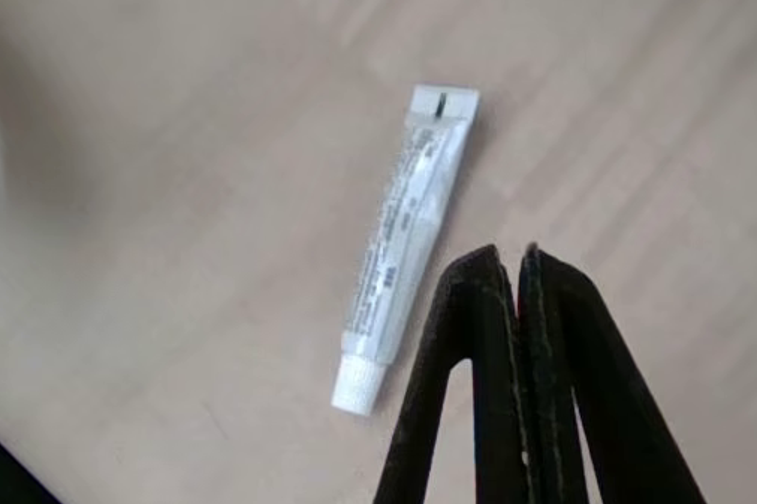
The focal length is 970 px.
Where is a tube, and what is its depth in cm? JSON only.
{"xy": [442, 111], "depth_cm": 21.4}
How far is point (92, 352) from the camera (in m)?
0.223
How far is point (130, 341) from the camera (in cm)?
22.3
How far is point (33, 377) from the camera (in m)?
0.225
